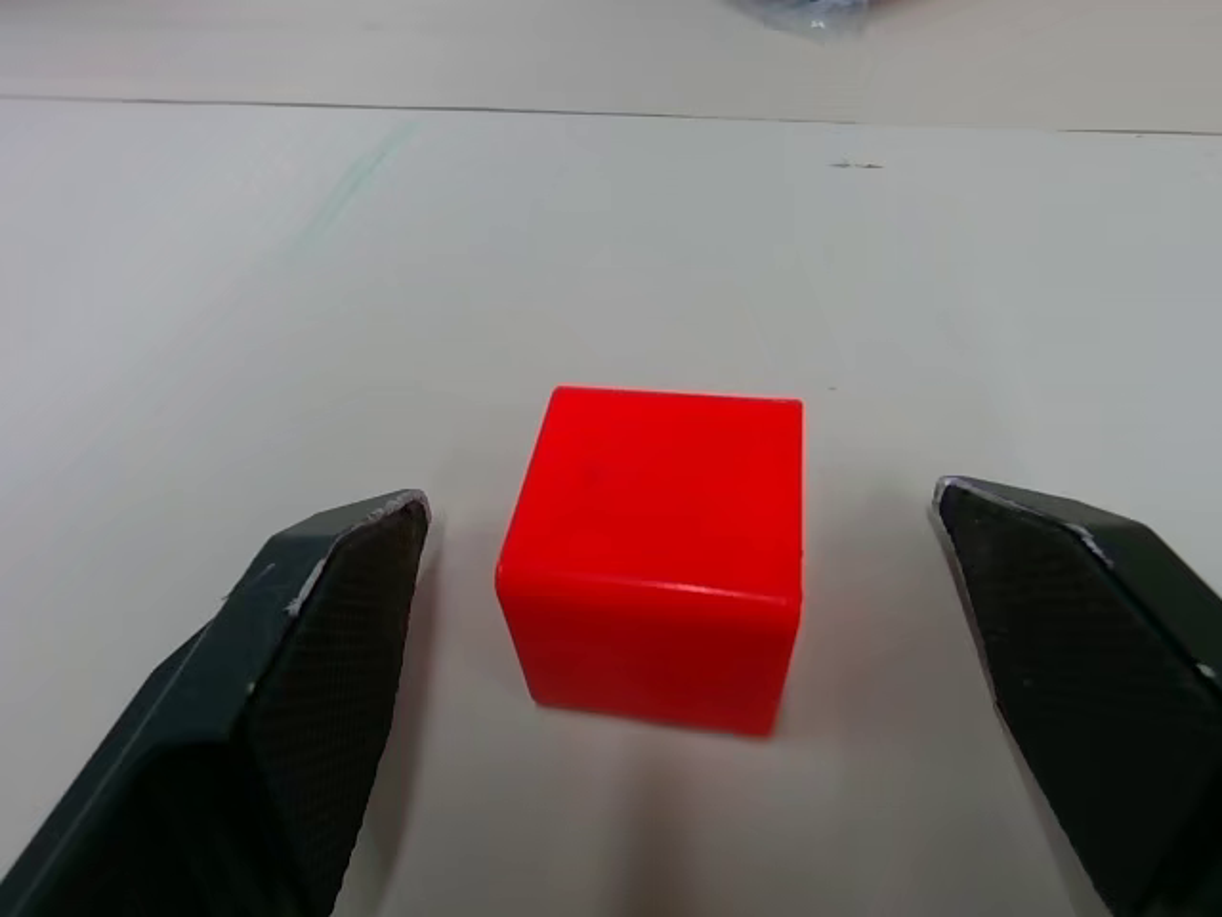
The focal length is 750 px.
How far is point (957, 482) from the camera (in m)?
0.093
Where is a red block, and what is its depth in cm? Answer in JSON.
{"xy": [653, 554], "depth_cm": 7.5}
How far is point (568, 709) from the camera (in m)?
0.093
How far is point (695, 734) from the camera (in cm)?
9.1
